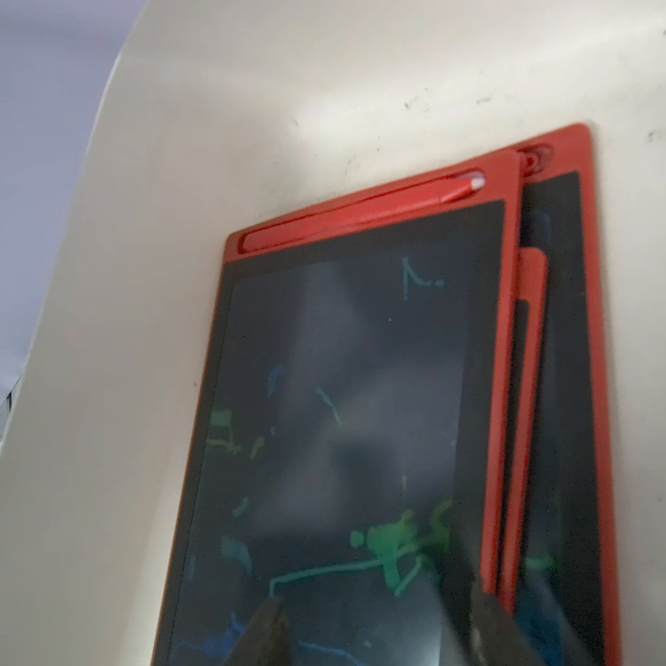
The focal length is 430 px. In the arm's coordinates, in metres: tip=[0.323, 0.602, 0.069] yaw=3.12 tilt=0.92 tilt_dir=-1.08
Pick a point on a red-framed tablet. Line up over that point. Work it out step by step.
Red-framed tablet: pixel (567, 595)
Spot straight below the gripper: (430, 603)
Gap right in the picture ≈ 0.033 m
Gap up in the picture ≈ 0.004 m
Picture right, in the arm's axes = (cos(yaw), sin(yaw)) = (cos(3.12), sin(3.12)) = (-1.000, 0.022)
Picture up, in the arm's axes = (-sin(yaw), cos(yaw)) = (-0.022, -1.000)
Move = gap right * picture right + gap up * picture up = 0.033 * (-1.000, 0.022) + 0.004 * (-0.022, -1.000) = (-0.033, -0.003) m
Goal = tip + move = (0.323, 0.602) + (-0.033, -0.003) = (0.290, 0.599) m
Length of the move = sqrt((-0.033)^2 + (-0.003)^2) = 0.033 m
Lined up already (within 0.02 m)? 0.033 >= 0.02, so no
